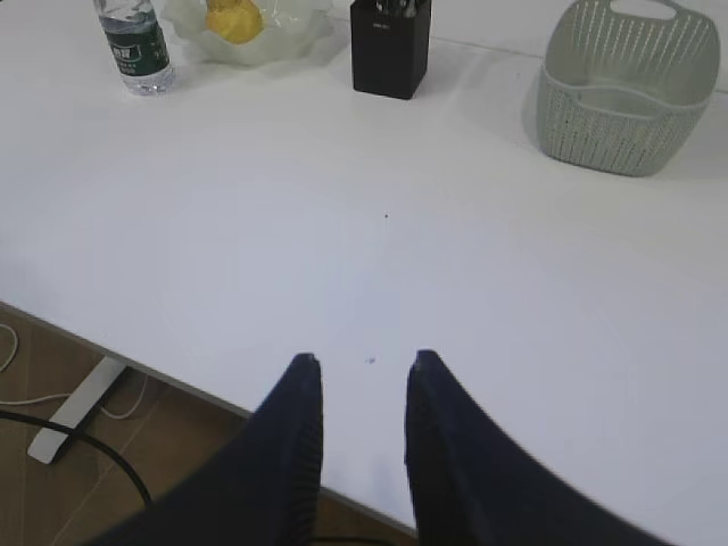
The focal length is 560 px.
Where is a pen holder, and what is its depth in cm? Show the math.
Location: (390, 44)
Opposite edges: (353, 50), (428, 50)
Size in pixels = 428 - 353 = 75 px
True size ~ 9.0 cm
Distance = focal length * true size / size in pixels = 560 * 9.0 / 75 = 67.2 cm
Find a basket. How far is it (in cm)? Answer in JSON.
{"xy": [595, 101], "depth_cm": 50.4}
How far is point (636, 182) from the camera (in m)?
0.551
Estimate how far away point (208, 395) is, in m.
0.412
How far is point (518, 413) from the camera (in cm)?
39.2
